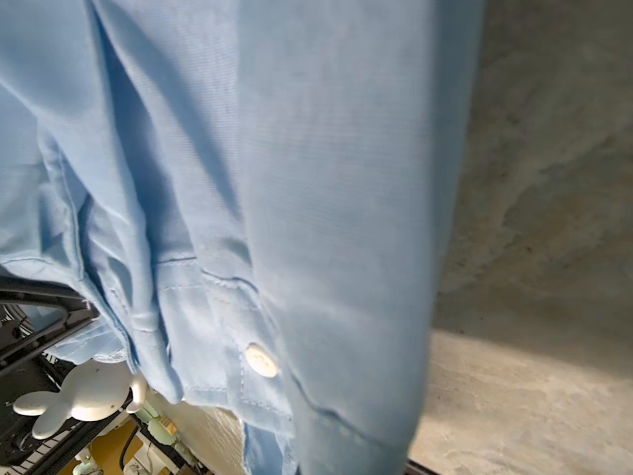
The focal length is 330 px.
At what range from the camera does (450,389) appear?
11.3cm

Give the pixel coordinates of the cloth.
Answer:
(306, 190)

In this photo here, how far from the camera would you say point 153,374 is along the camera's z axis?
184 millimetres

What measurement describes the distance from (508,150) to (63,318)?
0.21 metres

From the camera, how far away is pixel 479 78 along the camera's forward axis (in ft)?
0.20

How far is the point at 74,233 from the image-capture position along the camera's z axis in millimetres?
160

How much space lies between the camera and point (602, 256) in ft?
0.21

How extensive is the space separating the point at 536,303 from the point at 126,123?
11.6 centimetres

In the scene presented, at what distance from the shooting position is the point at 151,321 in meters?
0.16

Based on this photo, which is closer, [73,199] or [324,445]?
[324,445]

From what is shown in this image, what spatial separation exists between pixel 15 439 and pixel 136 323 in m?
0.28

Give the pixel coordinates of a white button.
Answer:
[261,360]

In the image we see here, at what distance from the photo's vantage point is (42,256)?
16.9 centimetres

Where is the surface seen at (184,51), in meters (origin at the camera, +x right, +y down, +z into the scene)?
(-0.027, -0.036, 0.070)

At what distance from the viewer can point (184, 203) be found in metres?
0.09

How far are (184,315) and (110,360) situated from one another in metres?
0.13

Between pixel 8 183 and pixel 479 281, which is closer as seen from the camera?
pixel 479 281

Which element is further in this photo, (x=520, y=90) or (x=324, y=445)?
(x=324, y=445)

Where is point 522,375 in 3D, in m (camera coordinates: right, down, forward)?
(0.060, 0.038, 0.091)
